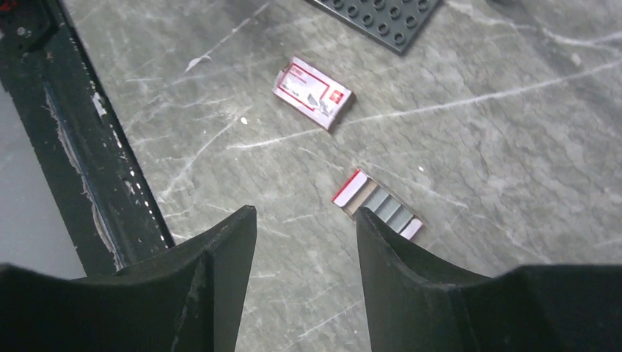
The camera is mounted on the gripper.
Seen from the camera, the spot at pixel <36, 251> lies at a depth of 0.389 m.
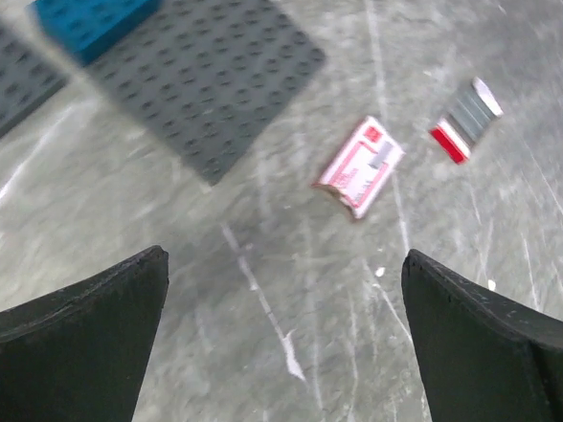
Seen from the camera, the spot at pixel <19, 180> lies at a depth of 0.223 m.
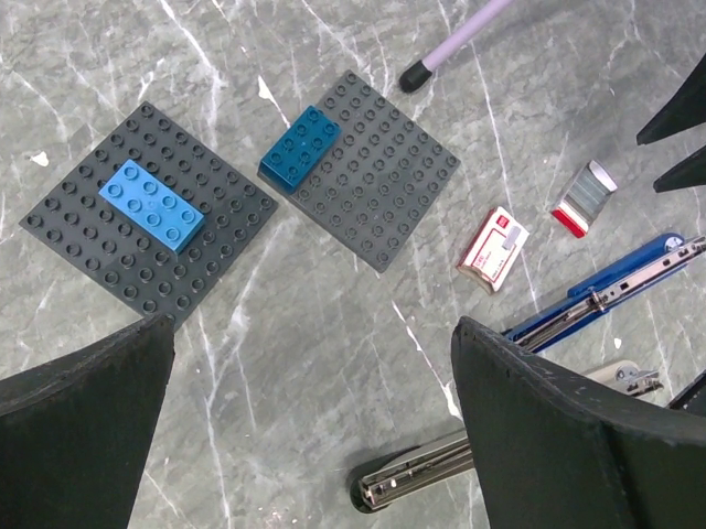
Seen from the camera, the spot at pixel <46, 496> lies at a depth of 0.081 m.
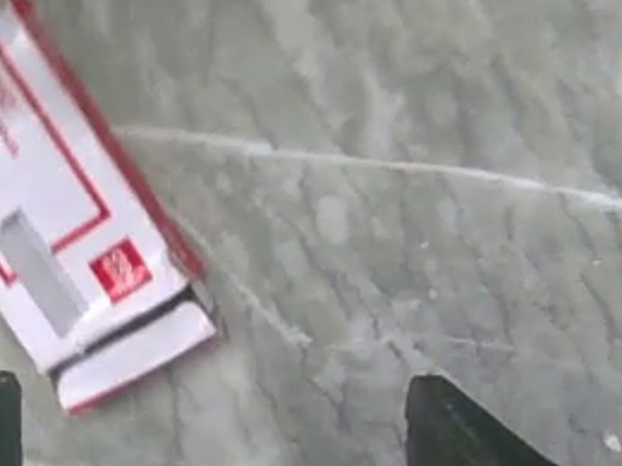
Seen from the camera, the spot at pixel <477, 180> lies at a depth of 0.211 m.
